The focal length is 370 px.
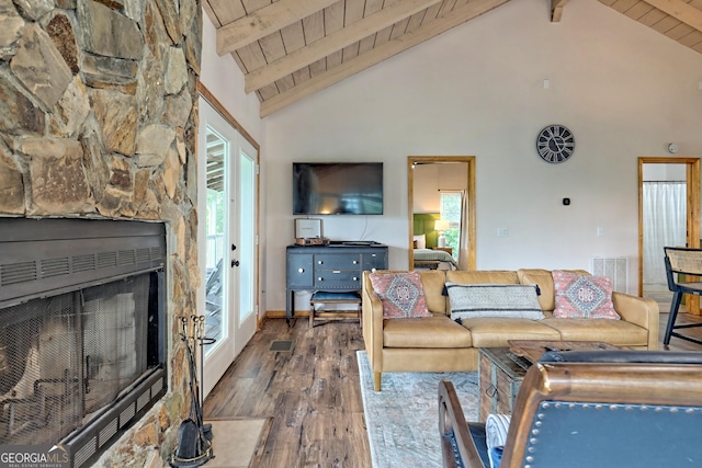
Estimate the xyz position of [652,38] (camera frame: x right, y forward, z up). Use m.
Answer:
(4.11, 5.04, 2.67)

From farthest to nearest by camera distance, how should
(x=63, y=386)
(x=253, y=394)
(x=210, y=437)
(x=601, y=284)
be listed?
(x=601, y=284)
(x=253, y=394)
(x=210, y=437)
(x=63, y=386)

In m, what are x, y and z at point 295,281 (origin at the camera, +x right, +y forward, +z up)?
(-0.67, 4.46, -0.57)

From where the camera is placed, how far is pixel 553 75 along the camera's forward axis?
196 inches

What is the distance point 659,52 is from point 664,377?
6309 millimetres

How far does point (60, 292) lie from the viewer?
1.13m

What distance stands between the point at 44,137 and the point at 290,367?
2560 mm

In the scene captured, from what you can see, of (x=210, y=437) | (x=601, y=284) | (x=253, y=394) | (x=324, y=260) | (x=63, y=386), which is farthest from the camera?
(x=324, y=260)

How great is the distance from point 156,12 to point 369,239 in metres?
3.66

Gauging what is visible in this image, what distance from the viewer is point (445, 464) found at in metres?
1.35

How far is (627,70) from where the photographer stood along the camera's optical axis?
16.5 ft

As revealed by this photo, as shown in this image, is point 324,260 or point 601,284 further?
point 324,260

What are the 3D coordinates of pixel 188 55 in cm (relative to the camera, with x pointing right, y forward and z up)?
(-86, 196, 95)

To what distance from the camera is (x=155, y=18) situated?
160 centimetres

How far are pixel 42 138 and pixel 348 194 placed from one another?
12.6 ft

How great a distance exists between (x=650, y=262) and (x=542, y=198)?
13.6 feet

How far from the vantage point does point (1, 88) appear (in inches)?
35.4

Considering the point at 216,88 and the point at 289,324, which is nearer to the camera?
the point at 216,88

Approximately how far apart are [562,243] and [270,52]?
4346mm

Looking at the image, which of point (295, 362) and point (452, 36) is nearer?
point (295, 362)

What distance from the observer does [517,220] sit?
4980 mm

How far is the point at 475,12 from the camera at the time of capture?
471 cm

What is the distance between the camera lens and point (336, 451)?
6.44ft
